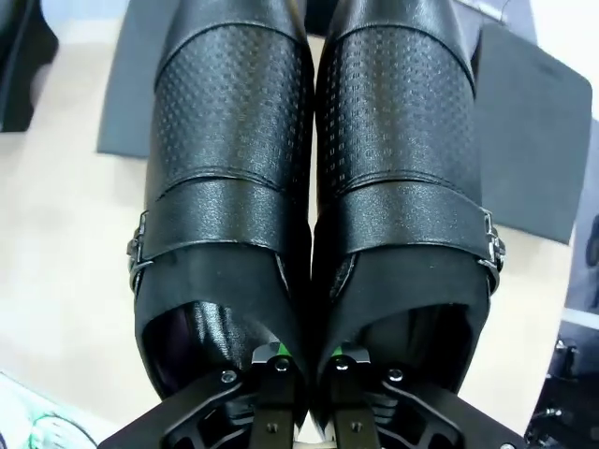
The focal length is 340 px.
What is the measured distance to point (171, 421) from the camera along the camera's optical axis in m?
0.08

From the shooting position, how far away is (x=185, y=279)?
95mm

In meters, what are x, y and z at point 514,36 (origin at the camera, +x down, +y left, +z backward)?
(-0.241, -0.266, -0.311)

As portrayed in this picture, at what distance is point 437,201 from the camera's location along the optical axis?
0.324 feet

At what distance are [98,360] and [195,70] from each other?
1.446 feet

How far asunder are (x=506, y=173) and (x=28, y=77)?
685 mm

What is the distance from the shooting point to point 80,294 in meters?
0.39

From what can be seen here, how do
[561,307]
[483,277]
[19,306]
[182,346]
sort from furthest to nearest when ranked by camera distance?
[561,307] → [19,306] → [182,346] → [483,277]

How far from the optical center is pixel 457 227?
0.10 m

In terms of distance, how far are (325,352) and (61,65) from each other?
577 millimetres

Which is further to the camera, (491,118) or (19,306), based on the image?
(19,306)

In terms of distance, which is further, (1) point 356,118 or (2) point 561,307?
(2) point 561,307

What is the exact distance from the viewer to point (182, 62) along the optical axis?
0.382 ft

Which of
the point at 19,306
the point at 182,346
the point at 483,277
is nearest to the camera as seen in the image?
the point at 483,277

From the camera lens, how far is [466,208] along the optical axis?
10.1 centimetres

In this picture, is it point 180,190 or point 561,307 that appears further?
point 561,307

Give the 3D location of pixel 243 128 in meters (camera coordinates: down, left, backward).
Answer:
(-0.034, 0.019, -0.109)

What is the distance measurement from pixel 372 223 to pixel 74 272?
0.45m

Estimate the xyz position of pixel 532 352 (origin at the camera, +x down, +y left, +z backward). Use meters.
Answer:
(0.192, -0.367, -0.424)

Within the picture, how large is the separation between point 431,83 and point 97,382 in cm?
51.4

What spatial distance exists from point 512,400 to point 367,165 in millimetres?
535

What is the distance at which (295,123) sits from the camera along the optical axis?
121 mm

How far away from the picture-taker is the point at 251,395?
3.67 inches
